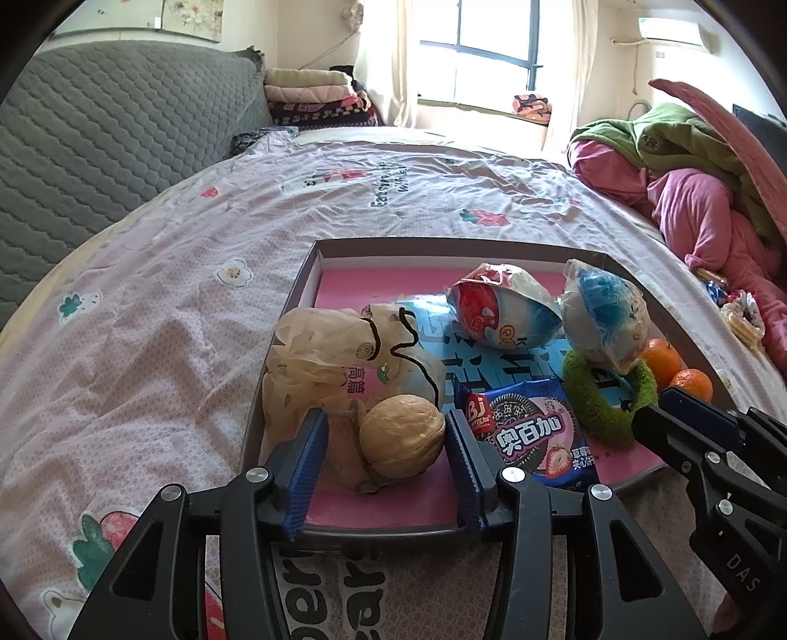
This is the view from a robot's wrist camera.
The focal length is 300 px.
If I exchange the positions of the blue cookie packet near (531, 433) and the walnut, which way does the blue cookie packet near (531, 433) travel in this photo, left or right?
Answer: left
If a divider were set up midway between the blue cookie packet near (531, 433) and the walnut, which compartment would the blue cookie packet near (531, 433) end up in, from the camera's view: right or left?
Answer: right
